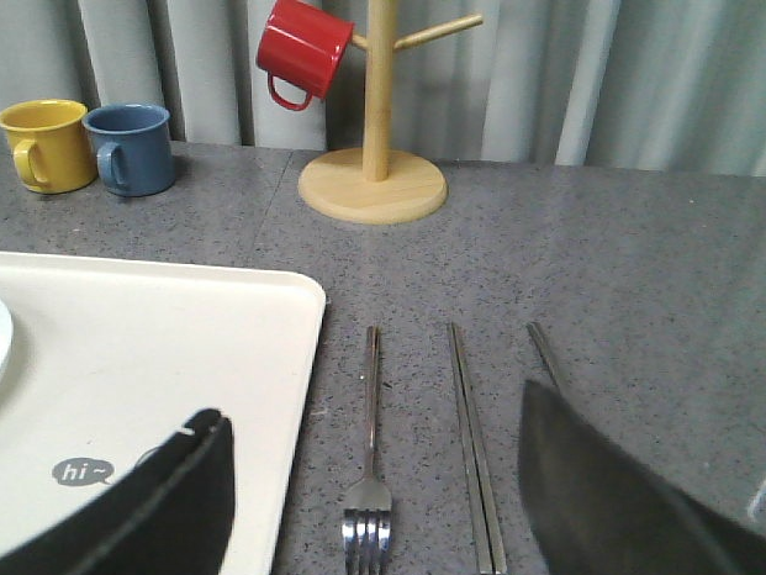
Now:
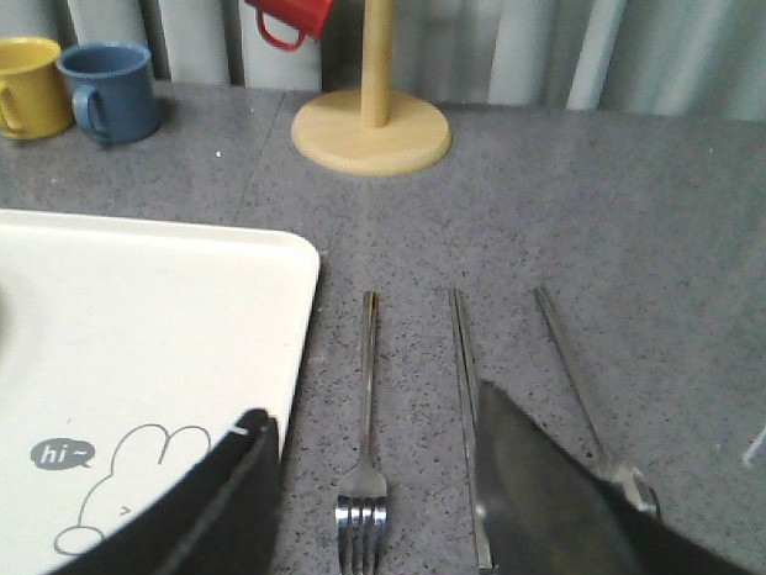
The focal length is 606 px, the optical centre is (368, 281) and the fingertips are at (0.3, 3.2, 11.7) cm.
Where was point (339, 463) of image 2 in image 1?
[345, 480]
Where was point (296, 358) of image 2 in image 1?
[304, 385]
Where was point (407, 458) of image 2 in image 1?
[410, 476]
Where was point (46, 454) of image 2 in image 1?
[67, 472]
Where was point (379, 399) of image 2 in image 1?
[382, 423]
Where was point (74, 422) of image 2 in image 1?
[94, 443]
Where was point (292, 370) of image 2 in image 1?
[300, 396]
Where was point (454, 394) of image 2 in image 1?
[453, 418]
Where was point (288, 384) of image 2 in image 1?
[295, 408]
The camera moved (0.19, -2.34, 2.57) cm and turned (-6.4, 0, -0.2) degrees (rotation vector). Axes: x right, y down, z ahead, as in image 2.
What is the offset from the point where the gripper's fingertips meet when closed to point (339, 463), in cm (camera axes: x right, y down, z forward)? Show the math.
In image 1: (345, 480)
Lens distortion: small
Without the rotation = (345, 480) rotated by (6.4, 0, 0.2) degrees = (345, 407)
Shift in y = 407 - 463 = -56 px
Pixels from centre = 407 - 281 = 126 px
Depth = (focal length * move down - pixels from centre * move ahead) / shift = (606 * (-2.34) - 126 * 2.57) / (-56) = (-1418.04 - 323.82) / (-56) = -1741.86 / (-56) = 31.1 cm
Right of the camera = (x - centre x) * depth / focal length = (339 - 368) * 31.1 / 606 = -1.5 cm
Down from the camera = (y - centre y) * depth / focal length = (463 - 281) * 31.1 / 606 = 9.3 cm
From the fingertips = (right, down, depth) - fingertips = (-1.5, 9.3, 31.1) - (0.3, 3.2, 11.7) = (-1.8, 6.1, 19.4) cm
If I closed now, would that point be between the fingertips? no
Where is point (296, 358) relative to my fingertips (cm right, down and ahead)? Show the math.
In image 1: (304, 385)
Lens distortion: small
Without the rotation = (304, 385) rotated by (6.4, 0, 0.2) degrees = (305, 316)
Shift in y = 316 - 358 = -42 px
Pixels from centre = 316 - 281 = 35 px
Depth = (focal length * move down - pixels from centre * move ahead) / shift = (606 * (-2.34) - 35 * 2.57) / (-42) = (-1418.04 - 89.95) / (-42) = -1507.99 / (-42) = 35.9 cm
Right of the camera = (x - centre x) * depth / focal length = (296 - 368) * 35.9 / 606 = -4.3 cm
Down from the camera = (y - centre y) * depth / focal length = (358 - 281) * 35.9 / 606 = 4.6 cm
From the fingertips = (right, down, depth) - fingertips = (-4.3, 4.6, 35.9) - (0.3, 3.2, 11.7) = (-4.6, 1.4, 24.2) cm
If I closed now, would that point be between the fingertips? no
